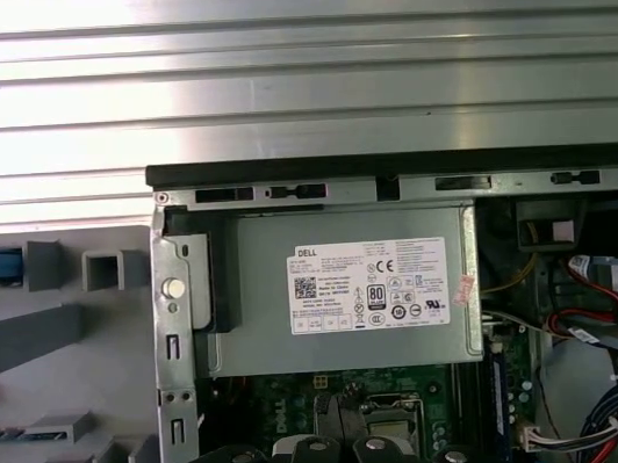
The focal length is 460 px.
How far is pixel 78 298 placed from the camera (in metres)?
0.37

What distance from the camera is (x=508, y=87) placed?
0.39 meters

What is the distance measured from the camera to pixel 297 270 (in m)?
0.22

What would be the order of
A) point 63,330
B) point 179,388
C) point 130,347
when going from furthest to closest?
point 130,347 > point 63,330 > point 179,388

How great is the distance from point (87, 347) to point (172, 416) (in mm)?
202

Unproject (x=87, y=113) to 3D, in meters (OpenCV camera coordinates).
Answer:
(-0.185, -0.099, 0.382)

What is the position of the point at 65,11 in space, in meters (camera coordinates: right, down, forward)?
(-0.205, -0.186, 0.384)

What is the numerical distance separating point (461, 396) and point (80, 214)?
0.34 m

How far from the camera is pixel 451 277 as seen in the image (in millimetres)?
223

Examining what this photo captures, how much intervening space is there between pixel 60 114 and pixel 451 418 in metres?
0.40

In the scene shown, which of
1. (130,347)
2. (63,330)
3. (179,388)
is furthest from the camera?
(130,347)

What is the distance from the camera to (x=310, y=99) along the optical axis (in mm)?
386

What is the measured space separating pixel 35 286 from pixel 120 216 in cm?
8.2

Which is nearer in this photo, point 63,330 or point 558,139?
point 63,330

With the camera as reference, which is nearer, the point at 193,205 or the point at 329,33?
the point at 193,205

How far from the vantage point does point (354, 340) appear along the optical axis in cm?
22.1

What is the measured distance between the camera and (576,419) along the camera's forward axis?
0.36 metres

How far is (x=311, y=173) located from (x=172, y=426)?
0.428 feet

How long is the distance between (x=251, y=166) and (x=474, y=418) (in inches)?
10.81

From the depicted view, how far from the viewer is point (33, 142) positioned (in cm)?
38.1

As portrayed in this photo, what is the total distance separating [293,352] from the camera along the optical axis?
221 millimetres

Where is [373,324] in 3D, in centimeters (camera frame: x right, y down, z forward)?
(3.1, 4.5, 22.2)

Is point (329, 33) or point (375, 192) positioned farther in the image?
point (329, 33)
